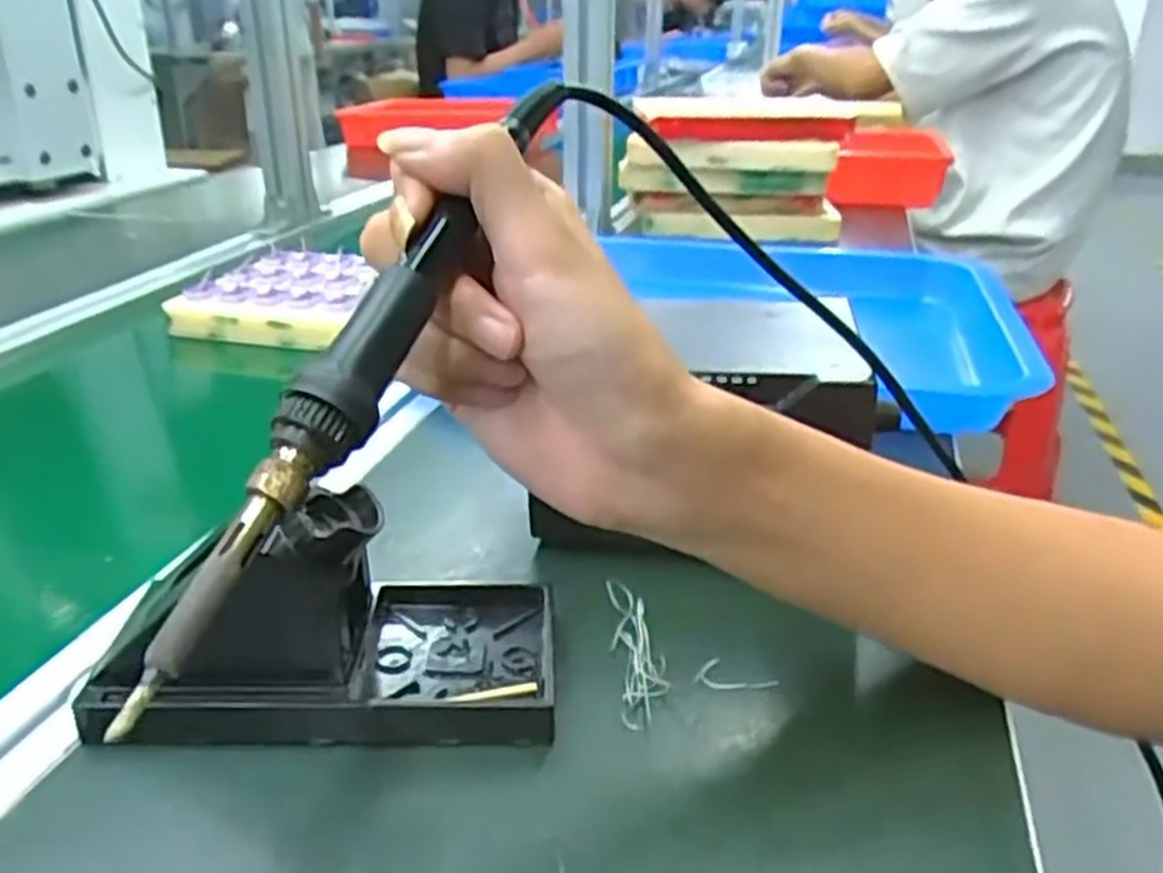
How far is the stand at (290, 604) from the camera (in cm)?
31.9
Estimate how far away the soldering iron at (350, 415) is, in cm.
22.4
